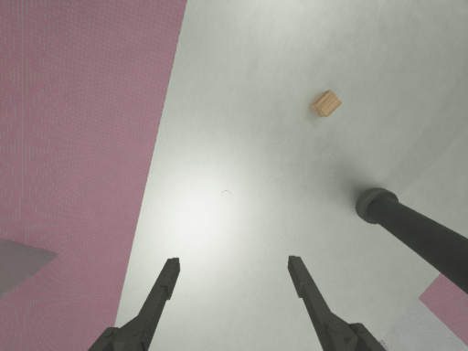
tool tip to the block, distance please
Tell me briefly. Close to 33.0 cm.
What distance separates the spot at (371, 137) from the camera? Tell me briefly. Maybe 38.9 cm.
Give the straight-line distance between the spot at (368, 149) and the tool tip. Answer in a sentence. It measures 41.0 cm.
